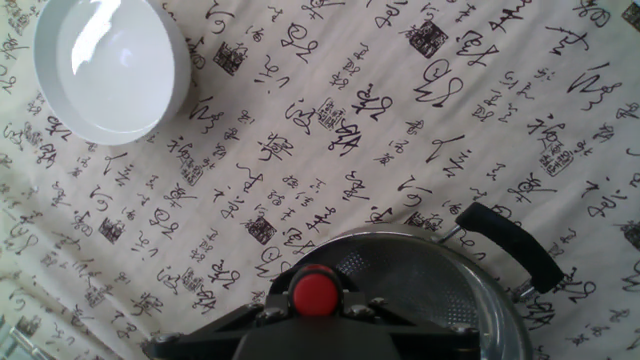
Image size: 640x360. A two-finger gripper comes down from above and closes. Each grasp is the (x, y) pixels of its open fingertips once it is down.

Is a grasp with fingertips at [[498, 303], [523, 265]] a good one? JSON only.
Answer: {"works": false, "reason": "finger_hits_object"}

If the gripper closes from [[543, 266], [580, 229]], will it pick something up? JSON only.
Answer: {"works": false, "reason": "finger_hits_object"}

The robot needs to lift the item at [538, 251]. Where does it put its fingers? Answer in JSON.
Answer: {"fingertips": [[496, 251], [532, 215]]}

